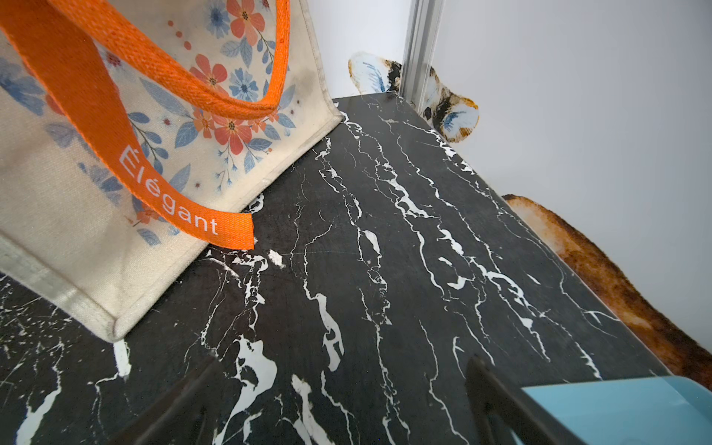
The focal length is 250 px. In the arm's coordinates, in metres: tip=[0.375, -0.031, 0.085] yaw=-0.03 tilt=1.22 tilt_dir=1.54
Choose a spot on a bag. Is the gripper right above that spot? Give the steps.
Bag: at (208, 128)
Where the gripper would land: (347, 408)
Gap right in the image ≈ -0.125 m
Gap up in the image ≈ 0.182 m
Image right, in the arm's axes = (cos(yaw), sin(yaw)) = (cos(-0.03), sin(-0.03)) = (1.000, -0.030)
Image up, in the arm's axes = (-sin(yaw), cos(yaw)) = (0.030, 1.000)
Move = gap right * image right + gap up * image up = -0.125 * (1.000, -0.030) + 0.182 * (0.030, 1.000) = (-0.120, 0.186) m
New position = tip + move = (0.375, -0.031) + (-0.120, 0.186) = (0.255, 0.155) m
Length of the move = sqrt((-0.120)^2 + 0.186^2) = 0.221 m
Lined up (within 0.02 m)? 0.221 >= 0.02, so no
